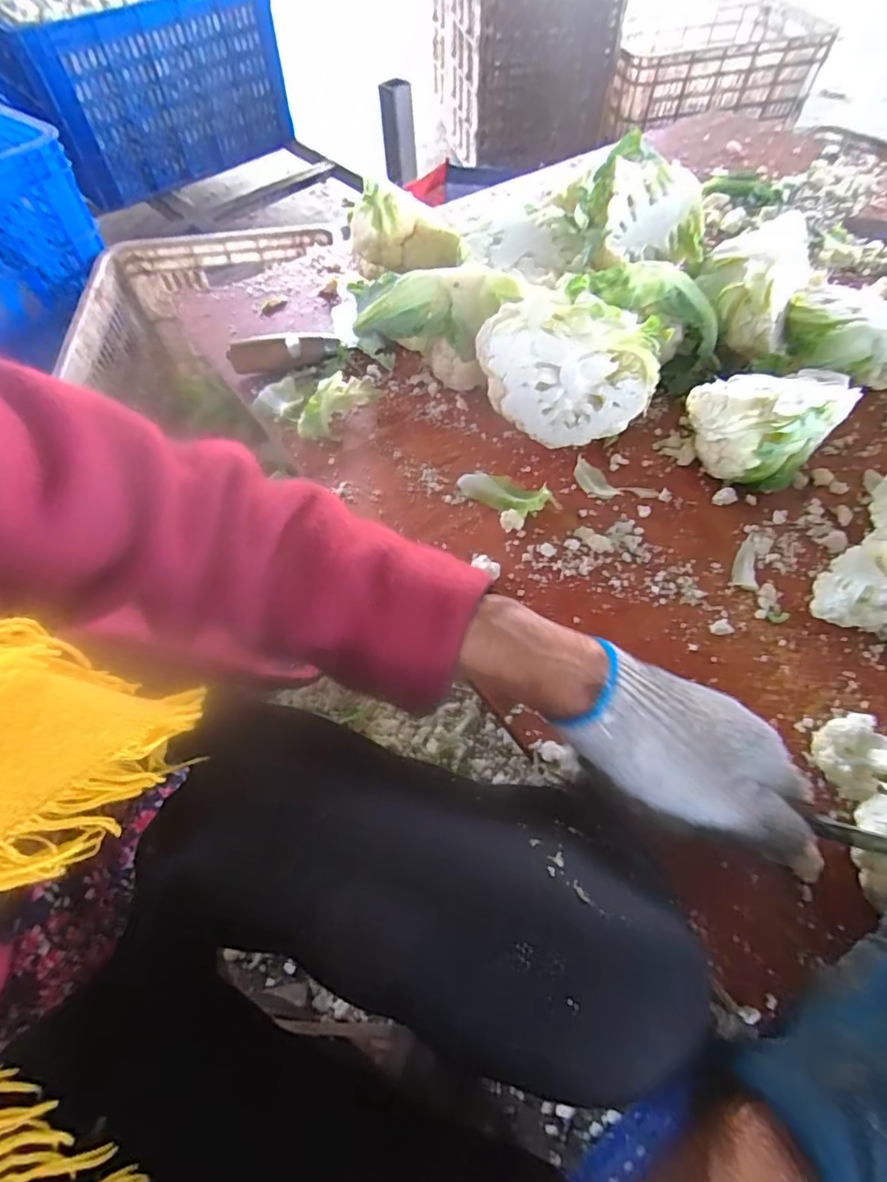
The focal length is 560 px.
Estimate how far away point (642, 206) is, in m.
0.459
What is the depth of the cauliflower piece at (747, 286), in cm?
46.6
